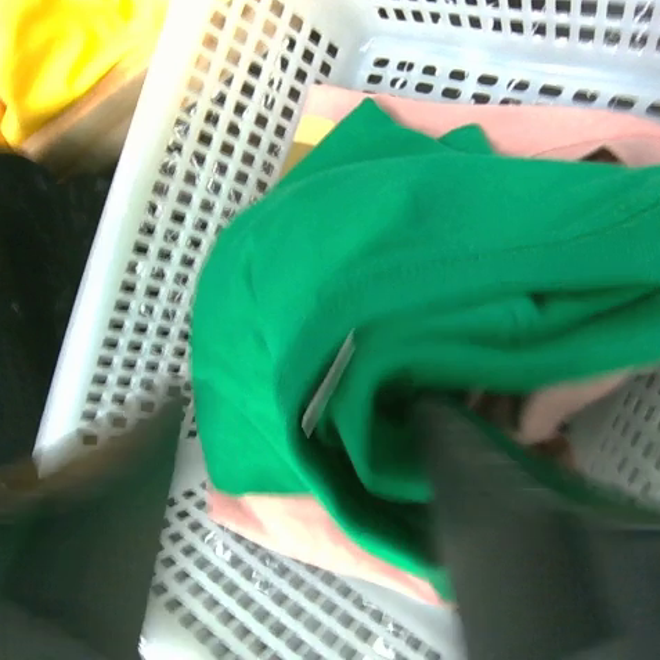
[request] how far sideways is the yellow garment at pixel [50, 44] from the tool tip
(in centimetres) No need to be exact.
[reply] 16 cm left to line up with the yellow garment at pixel [50, 44].
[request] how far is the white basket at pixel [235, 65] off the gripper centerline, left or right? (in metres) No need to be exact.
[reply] That's 0.03 m left.
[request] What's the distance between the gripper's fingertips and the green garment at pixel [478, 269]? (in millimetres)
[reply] Roughly 59 mm.
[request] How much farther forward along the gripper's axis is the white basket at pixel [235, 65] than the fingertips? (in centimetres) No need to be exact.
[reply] Around 19 cm to go.
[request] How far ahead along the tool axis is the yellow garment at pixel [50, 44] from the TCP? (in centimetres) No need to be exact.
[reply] It's 28 cm.
